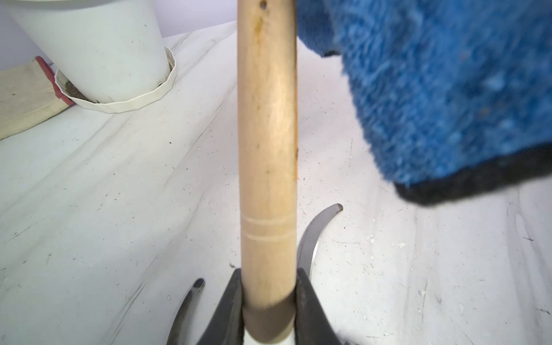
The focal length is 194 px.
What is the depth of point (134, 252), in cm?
20.0
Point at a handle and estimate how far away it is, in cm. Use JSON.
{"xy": [267, 134], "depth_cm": 6.7}
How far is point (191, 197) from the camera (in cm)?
23.5
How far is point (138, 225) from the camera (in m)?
0.21
